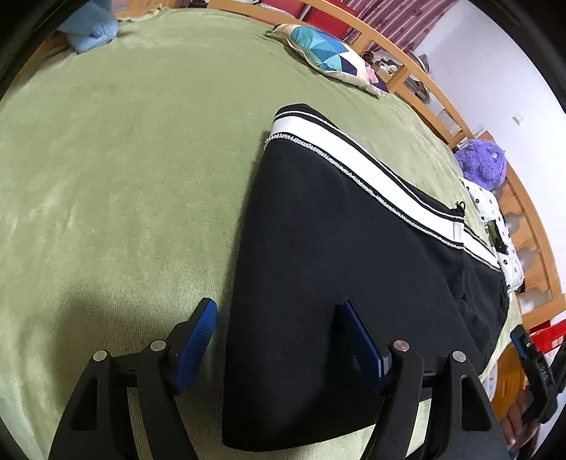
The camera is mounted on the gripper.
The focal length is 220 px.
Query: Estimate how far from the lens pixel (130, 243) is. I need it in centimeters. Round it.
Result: Its depth is about 10 cm.
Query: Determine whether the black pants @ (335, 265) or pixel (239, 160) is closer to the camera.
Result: Closer: the black pants @ (335, 265)
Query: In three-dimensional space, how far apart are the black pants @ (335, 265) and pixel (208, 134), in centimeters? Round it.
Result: 14 cm
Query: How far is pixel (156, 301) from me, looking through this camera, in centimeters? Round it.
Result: It's about 9 cm away.
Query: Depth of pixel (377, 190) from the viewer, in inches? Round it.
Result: 7 in, roughly.
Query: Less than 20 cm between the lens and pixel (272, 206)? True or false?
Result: true
